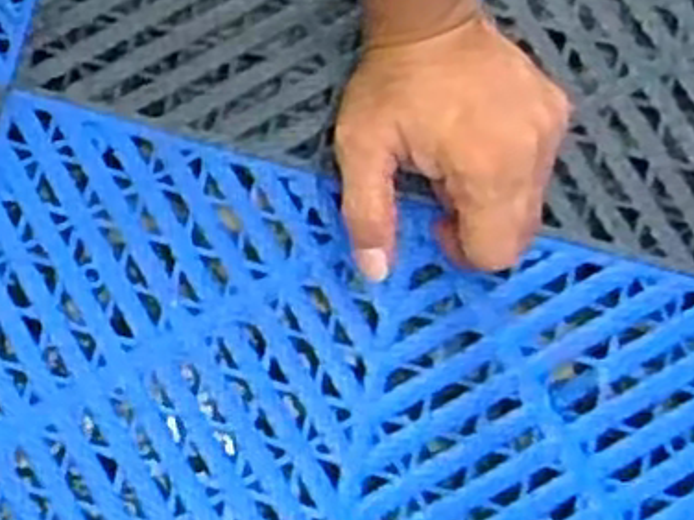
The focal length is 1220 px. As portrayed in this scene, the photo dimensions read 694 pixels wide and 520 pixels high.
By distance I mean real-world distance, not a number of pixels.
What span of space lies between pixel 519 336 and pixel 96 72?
0.753 ft

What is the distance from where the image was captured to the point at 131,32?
574 millimetres

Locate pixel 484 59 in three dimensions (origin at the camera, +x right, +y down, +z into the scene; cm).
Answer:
(5.7, -8.7, 54.6)

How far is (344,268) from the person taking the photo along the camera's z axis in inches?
22.60

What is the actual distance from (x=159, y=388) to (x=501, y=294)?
16.2 cm

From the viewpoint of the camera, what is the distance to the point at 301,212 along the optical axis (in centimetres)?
57.6

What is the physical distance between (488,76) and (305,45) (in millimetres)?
97

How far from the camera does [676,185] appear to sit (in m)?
0.604

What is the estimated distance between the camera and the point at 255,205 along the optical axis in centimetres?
57.2

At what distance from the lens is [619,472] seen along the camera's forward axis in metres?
0.579

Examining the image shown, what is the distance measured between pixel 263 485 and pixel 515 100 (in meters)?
0.199

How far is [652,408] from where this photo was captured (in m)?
0.592

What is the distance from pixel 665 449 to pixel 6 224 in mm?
311

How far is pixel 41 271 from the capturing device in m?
0.543

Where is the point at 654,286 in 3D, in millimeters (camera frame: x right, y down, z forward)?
(135, 11, 594)

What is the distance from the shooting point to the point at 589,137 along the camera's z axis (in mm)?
602

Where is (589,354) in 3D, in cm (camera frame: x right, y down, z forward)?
(10.5, 4.2, 58.5)
